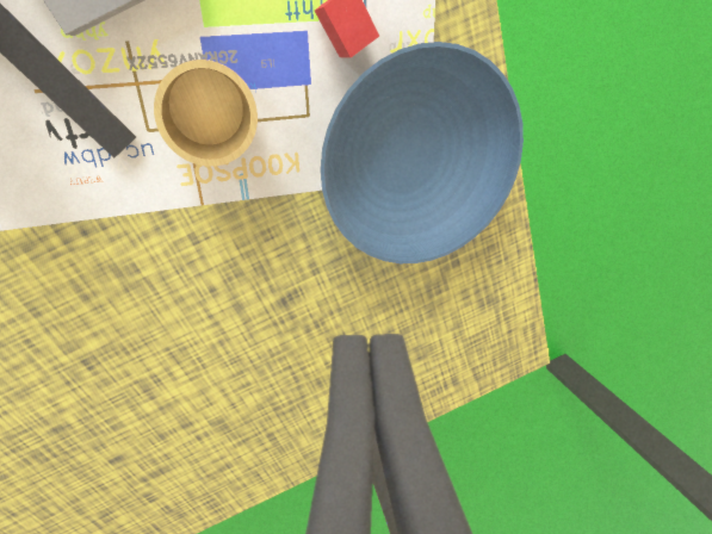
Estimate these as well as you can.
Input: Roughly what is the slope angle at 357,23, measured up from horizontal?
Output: Around 0 degrees
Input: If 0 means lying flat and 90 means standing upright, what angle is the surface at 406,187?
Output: Around 0 degrees
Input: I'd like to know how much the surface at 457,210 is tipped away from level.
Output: Around 46 degrees
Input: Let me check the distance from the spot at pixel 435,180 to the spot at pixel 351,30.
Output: Around 14.9 cm
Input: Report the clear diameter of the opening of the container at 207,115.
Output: Around 5.6 cm
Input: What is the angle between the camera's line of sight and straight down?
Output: Around 30 degrees
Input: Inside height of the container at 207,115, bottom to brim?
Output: Around 4.7 cm
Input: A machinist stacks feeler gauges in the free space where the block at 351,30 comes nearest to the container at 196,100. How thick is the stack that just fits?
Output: Around 7.2 cm
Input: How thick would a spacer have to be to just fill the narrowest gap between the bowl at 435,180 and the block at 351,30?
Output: Around 1.3 cm
